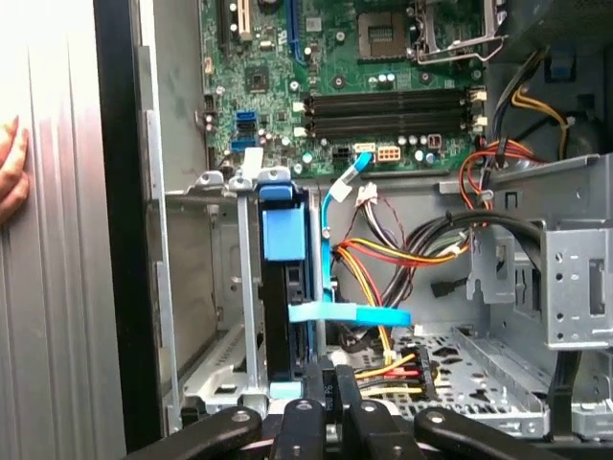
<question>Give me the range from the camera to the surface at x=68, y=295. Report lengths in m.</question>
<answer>0.375 m</answer>
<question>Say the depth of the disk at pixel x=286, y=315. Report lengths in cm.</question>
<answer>20.5 cm</answer>
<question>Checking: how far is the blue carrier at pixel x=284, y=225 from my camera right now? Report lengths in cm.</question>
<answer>19.9 cm</answer>
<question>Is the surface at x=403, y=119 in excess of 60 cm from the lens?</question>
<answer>no</answer>
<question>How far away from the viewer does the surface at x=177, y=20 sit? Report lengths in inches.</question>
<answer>11.3 in</answer>
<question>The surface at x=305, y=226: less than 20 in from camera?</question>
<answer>yes</answer>
